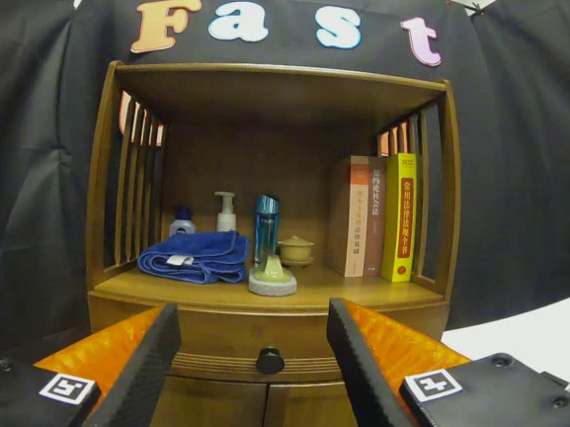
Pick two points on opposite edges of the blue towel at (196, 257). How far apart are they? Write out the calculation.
Real size ≈ 20.3 cm
Edge pixels: (138, 259), (245, 256)
Size in the image = √((245 - 138)² + (259 - 256)²) = 107 px
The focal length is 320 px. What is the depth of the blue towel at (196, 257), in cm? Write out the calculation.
Depth = focal length × real size / size in the image = 320 × 20.3 / 107 = 60.7 cm
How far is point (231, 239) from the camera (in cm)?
63.6
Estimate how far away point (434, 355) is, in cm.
8.4
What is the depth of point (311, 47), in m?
1.257
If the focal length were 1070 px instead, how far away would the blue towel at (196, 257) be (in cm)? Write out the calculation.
Depth = focal length × real size / size in the image = 1070 × 20.3 / 107 = 203.0 cm
